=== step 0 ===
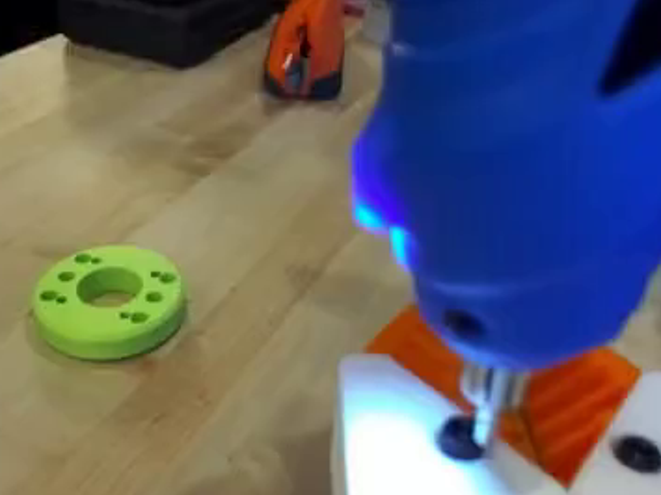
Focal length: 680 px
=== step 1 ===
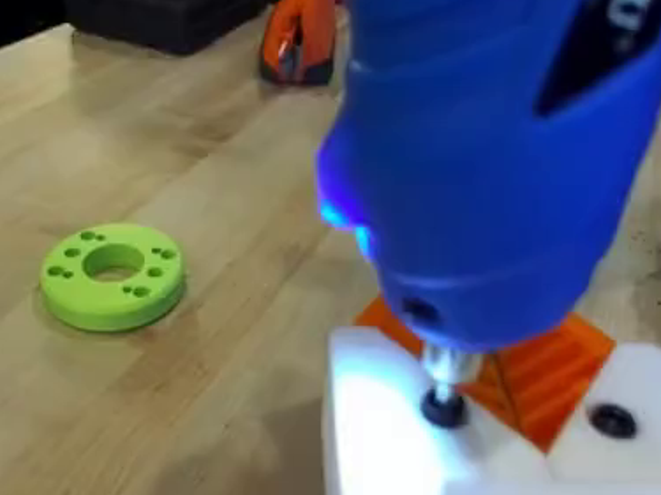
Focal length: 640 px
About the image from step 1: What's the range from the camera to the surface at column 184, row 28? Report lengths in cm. 70.5 centimeters
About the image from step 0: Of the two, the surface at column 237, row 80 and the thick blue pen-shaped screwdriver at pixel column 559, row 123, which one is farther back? the surface at column 237, row 80
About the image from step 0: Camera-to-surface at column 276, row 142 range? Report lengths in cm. 62.1 centimeters
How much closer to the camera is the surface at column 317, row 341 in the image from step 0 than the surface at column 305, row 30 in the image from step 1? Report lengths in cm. 23.9 centimeters
